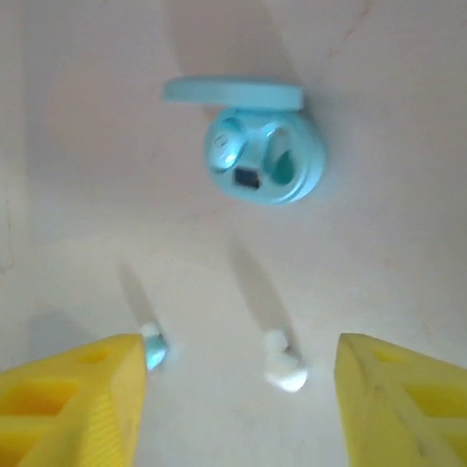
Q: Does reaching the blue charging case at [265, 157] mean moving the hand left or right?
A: Right
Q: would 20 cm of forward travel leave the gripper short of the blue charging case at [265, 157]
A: No
